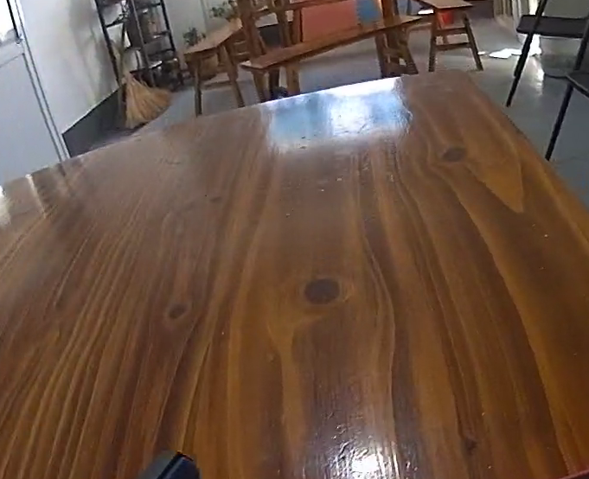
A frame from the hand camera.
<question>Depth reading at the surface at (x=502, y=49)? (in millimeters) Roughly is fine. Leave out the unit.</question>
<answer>3451</answer>
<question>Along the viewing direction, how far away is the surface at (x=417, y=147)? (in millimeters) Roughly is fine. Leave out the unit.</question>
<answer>501</answer>
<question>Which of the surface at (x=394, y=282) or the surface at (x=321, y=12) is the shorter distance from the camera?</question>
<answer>surface at (x=394, y=282)</answer>
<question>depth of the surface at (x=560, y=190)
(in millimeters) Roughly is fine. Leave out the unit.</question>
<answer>380</answer>
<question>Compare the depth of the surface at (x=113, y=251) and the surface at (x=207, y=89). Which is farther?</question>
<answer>surface at (x=207, y=89)</answer>
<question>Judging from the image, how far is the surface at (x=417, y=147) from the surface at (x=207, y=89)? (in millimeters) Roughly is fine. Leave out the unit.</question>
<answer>3773</answer>
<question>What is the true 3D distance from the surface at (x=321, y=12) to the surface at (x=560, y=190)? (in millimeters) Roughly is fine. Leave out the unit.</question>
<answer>4361</answer>
